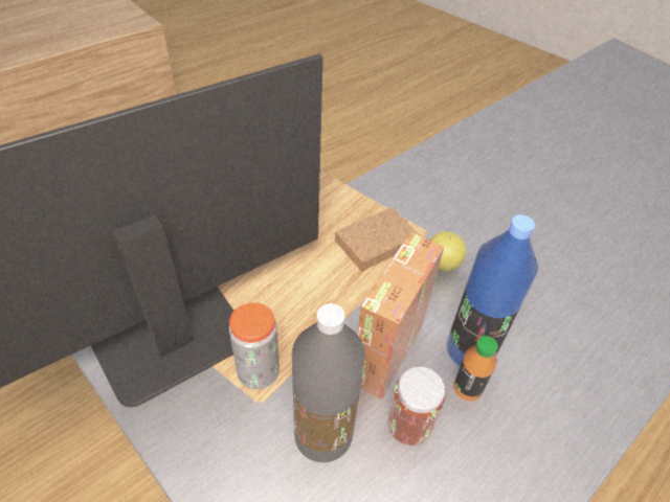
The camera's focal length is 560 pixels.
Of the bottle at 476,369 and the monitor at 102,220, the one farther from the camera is the bottle.
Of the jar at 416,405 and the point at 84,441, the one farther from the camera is the point at 84,441.
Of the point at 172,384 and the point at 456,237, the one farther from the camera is the point at 456,237.
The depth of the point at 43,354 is 79.6 centimeters.
